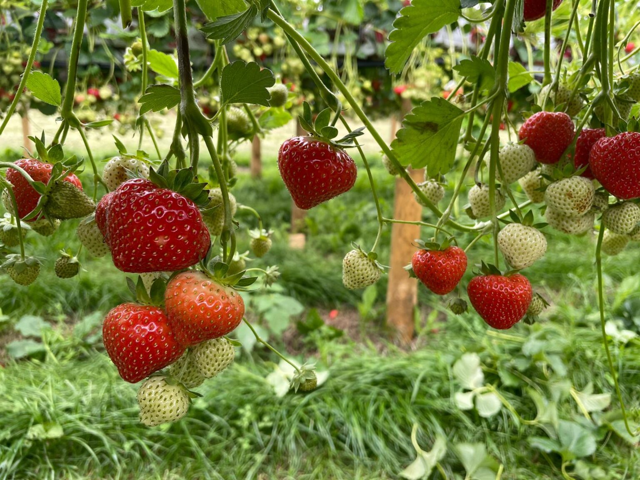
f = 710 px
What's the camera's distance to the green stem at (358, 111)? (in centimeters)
34.7 cm
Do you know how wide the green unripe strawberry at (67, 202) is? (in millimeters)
18 mm
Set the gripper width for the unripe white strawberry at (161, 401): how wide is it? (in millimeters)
22 mm
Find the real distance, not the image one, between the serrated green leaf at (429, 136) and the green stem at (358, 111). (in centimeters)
5.0 cm
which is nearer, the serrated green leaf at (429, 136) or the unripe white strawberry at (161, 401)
The unripe white strawberry
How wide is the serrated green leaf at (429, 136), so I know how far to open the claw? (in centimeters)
3.9 cm
